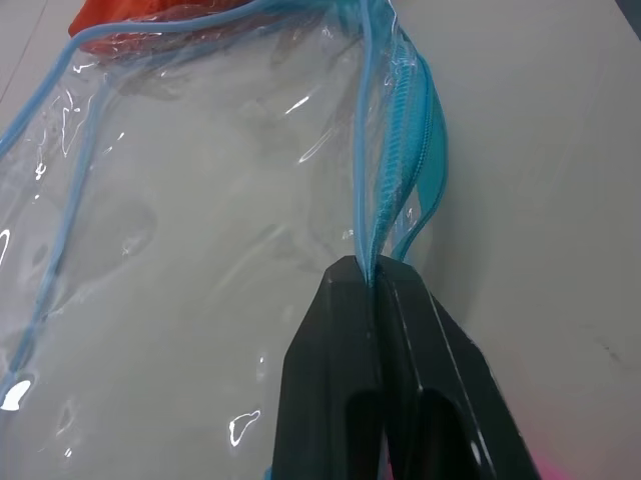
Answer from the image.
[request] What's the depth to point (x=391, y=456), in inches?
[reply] Point (x=391, y=456) sits about 2.5 inches away.
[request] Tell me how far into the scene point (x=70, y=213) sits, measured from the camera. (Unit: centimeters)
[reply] I'd estimate 18.6 centimeters.
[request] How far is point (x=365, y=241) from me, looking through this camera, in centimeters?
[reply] The camera is 8.6 centimeters from point (x=365, y=241).
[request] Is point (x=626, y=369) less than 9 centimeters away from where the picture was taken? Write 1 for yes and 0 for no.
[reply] 0
